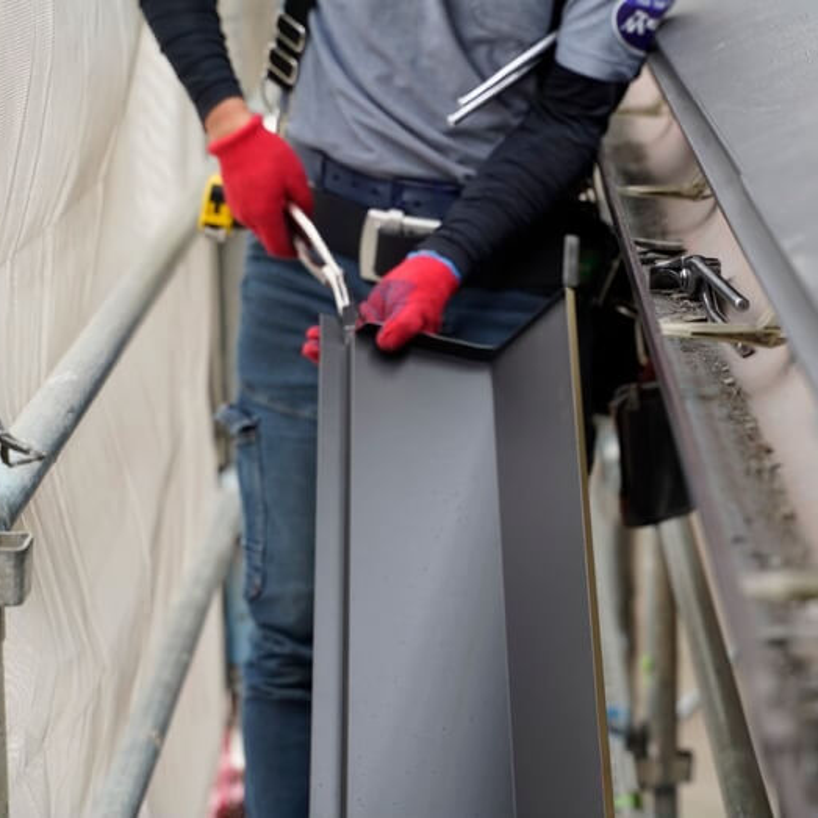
How much length does the belt buckle at [388, 229] have (centimeters)? Roughly is fine. Digits only. 8
I'd like the distance from the camera to the red work glove at [402, 304]. Use centimeters. Roughly is fine. Digits only. 207
